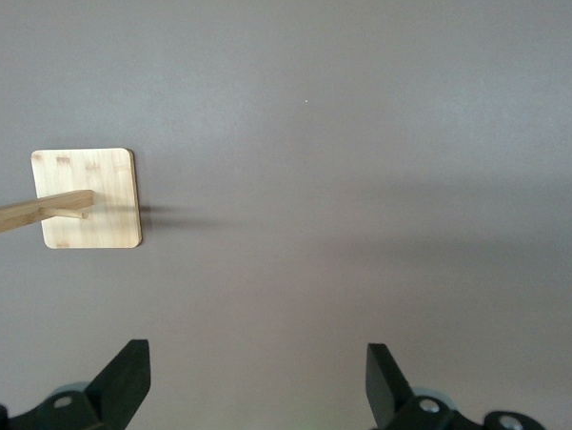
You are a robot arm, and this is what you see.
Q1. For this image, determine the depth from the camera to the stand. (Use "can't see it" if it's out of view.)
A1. 22.3 inches

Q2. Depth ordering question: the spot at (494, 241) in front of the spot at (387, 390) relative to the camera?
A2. no

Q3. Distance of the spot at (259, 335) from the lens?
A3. 25.0 inches

